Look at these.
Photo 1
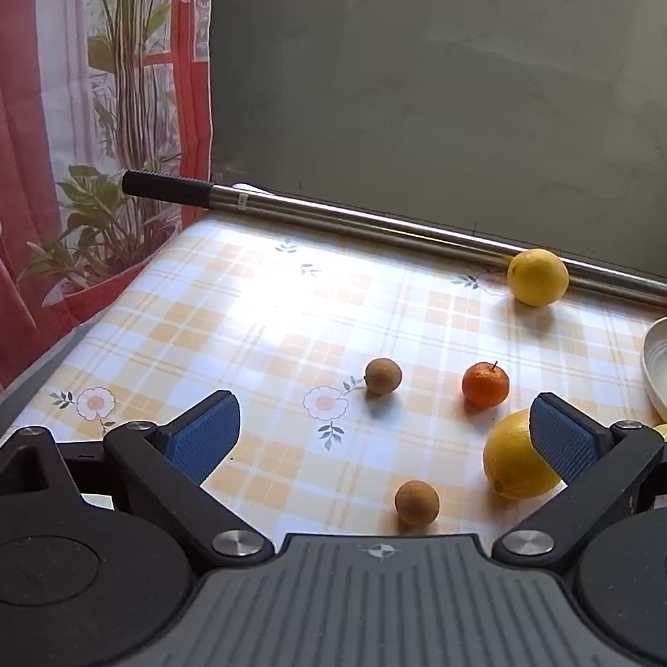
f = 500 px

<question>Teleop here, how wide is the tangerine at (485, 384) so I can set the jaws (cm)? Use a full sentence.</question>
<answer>To fit around the tangerine at (485, 384), the fingers should spread 3.6 cm.</answer>
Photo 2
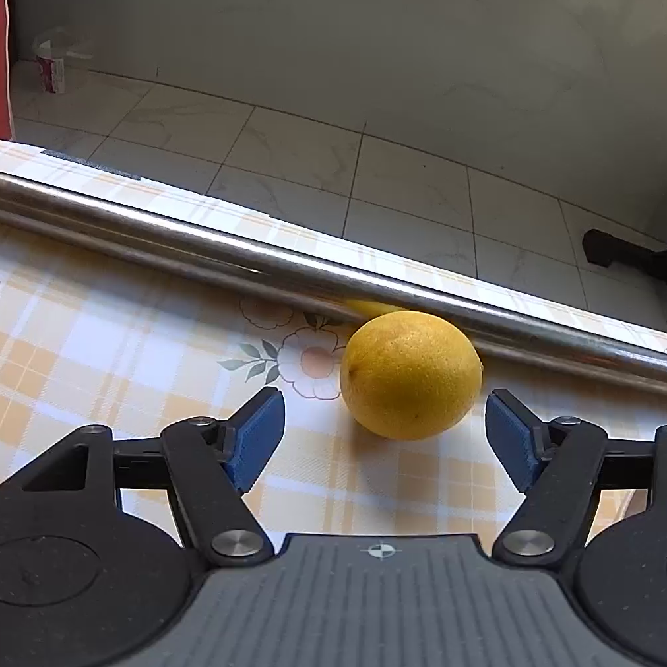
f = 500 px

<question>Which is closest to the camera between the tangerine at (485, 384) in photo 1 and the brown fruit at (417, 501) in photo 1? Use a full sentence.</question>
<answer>Of the tangerine at (485, 384) in photo 1 and the brown fruit at (417, 501) in photo 1, nearest the camera position is the brown fruit.</answer>
